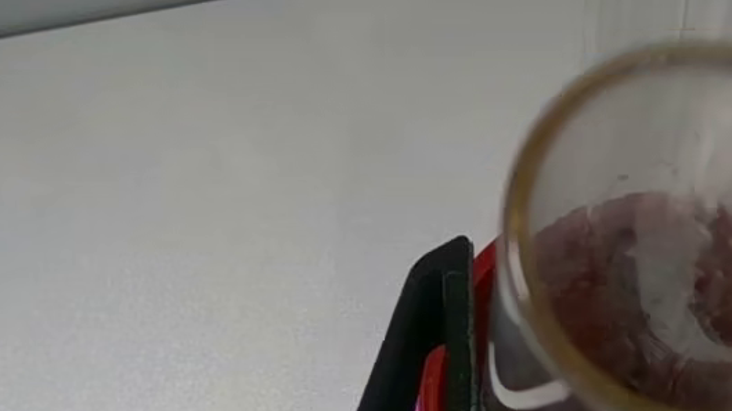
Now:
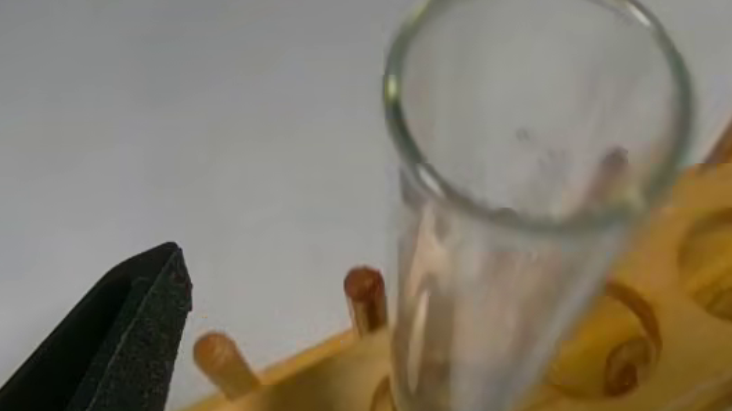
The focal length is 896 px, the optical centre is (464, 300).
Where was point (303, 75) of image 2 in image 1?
out of view
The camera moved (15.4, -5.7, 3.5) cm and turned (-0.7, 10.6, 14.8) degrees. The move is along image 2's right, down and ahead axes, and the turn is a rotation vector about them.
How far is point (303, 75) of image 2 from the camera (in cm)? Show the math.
Match in image 1: out of view, so can't triangulate
Estimated depth ≈ 27.1 cm
